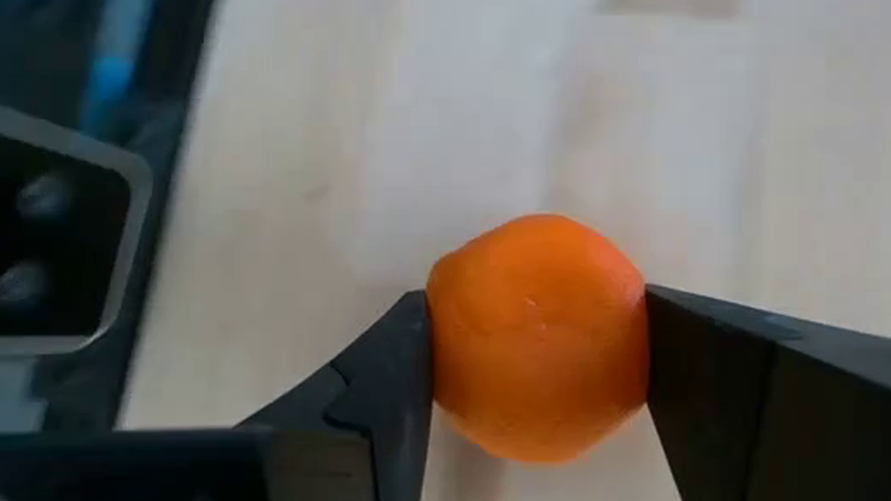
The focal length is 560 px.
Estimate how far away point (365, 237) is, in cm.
13.2
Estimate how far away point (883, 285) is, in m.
0.110
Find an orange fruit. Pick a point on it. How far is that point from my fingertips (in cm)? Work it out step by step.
Where the fingertips would meet: pixel (531, 313), depth ≈ 10.9 cm
Orange fruit: pixel (537, 292), depth ≈ 9.1 cm
Forward = object depth - fingertip depth = 9.1 - 10.9 = -1.8 cm
Right of the fingertips ≈ -0.1 cm
Down from the fingertips ≈ -0.6 cm
Distance = sqrt(forward^2 + right^2 + down^2) = sqrt((-1.8)^2 + (-0.1)^2 + (-0.6)^2) = 1.9 cm
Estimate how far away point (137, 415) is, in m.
0.135
